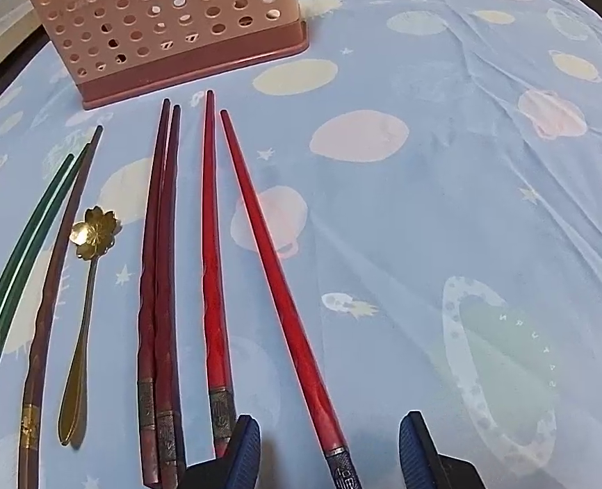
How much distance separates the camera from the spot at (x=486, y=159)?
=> 187 mm.
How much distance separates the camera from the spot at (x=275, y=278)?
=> 162 mm.
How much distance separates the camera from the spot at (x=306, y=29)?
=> 308 mm.
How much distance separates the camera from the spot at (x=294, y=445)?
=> 126 mm.
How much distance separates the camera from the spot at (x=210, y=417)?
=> 137 mm.
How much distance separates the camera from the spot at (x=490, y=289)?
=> 146 mm.
